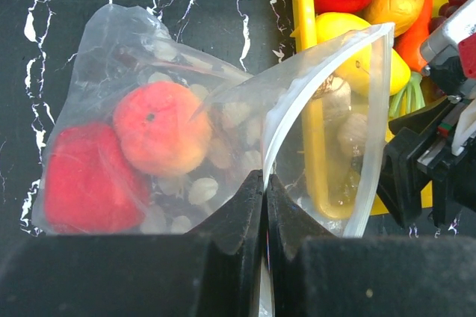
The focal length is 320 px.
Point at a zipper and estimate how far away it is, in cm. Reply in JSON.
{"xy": [294, 100], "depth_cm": 12.9}
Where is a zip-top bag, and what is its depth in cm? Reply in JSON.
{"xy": [182, 85], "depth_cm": 30.1}
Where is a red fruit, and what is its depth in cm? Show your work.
Location: (89, 179)
Opposite edges: (46, 177), (143, 177)
Size in the image = 143 − 46 = 97 px
True size ≈ 8.7 cm
Distance from the camera = focal length × true size / size in the image = 320 × 8.7 / 97 = 28.7 cm
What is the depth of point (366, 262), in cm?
3.2
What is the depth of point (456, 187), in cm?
20.4
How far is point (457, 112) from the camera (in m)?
0.195
